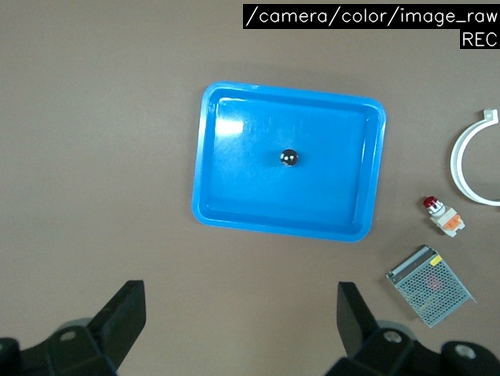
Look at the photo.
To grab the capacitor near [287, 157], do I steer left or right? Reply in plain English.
To grasp the capacitor near [287, 157], the jaws have to slide right.
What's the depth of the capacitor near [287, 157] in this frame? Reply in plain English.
Seen from the camera, the capacitor near [287, 157] lies at a depth of 572 mm.
